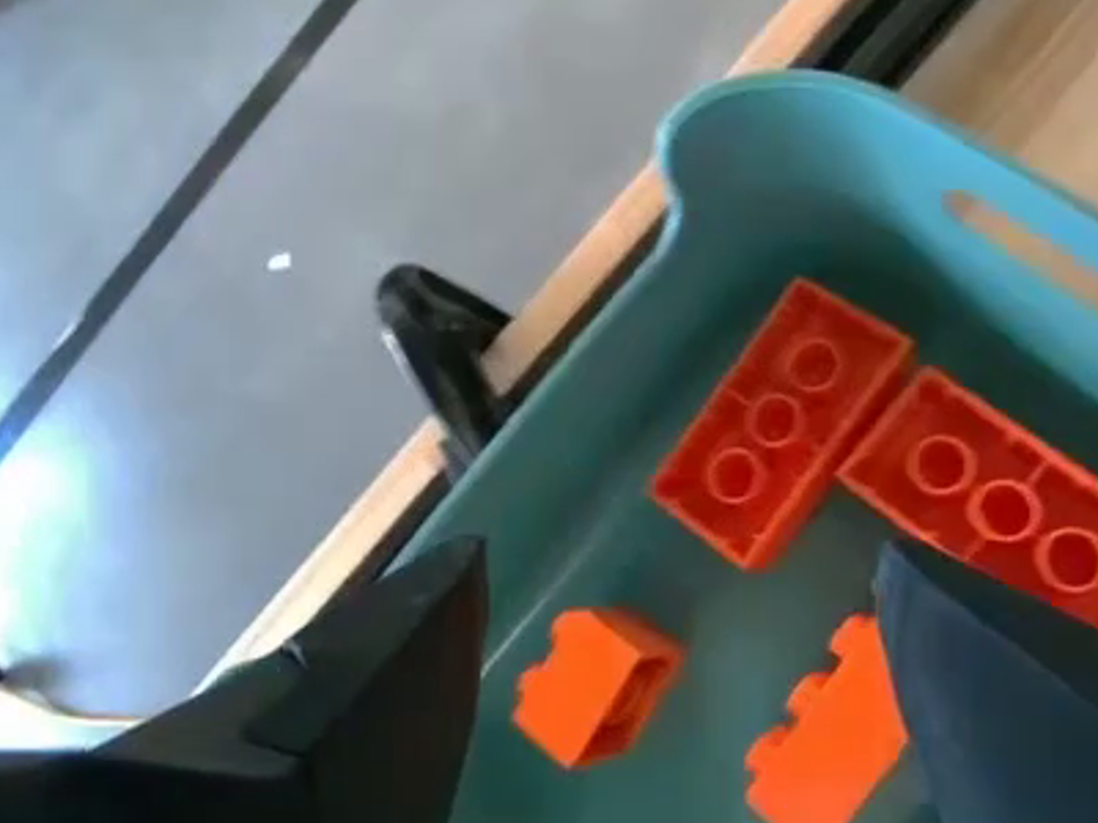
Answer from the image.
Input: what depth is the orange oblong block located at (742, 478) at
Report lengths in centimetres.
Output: 21.6
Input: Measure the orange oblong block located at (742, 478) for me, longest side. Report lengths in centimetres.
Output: 6.5
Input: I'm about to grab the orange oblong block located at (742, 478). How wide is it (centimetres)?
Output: 3.5
